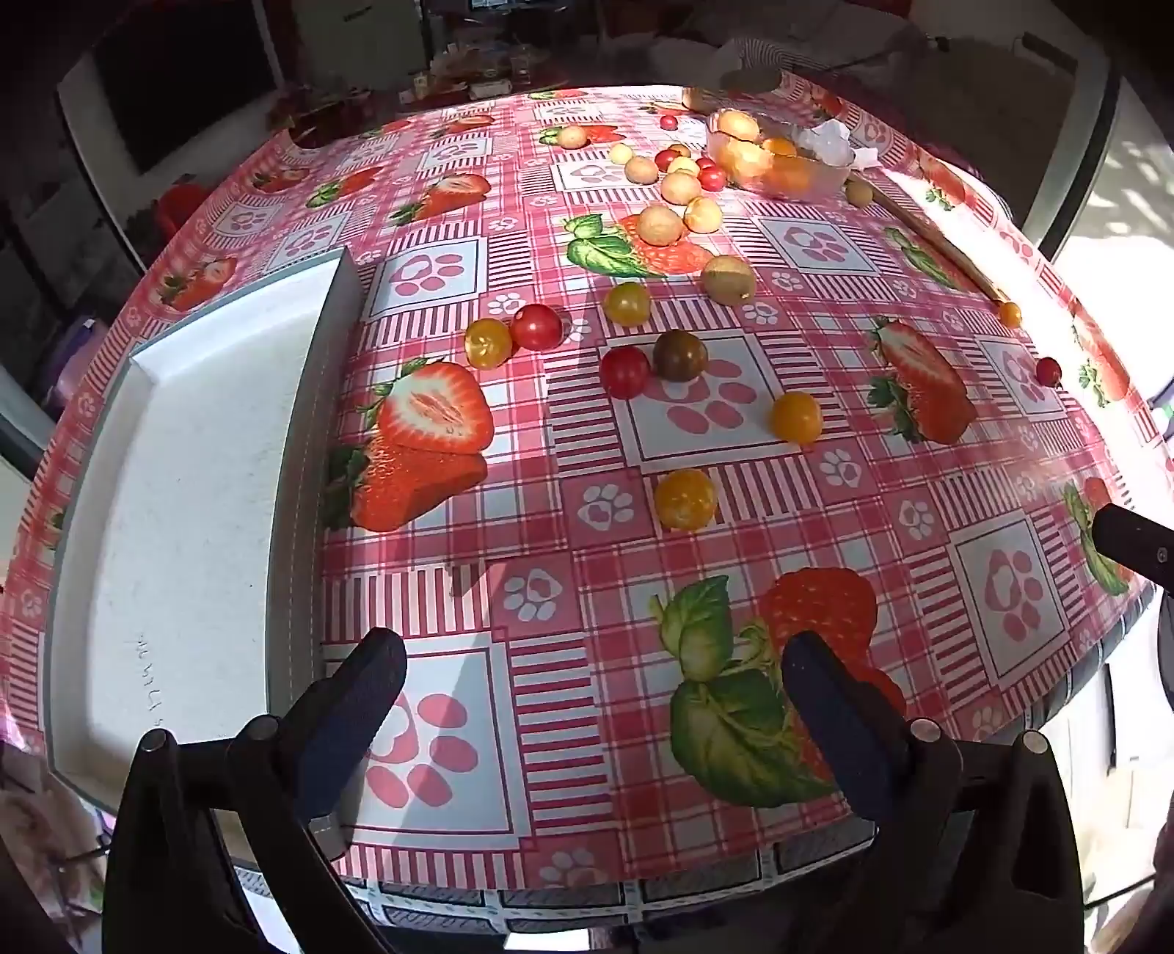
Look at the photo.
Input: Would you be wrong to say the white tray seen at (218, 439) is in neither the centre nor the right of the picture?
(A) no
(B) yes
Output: A
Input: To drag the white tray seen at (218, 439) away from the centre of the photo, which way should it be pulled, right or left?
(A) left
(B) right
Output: A
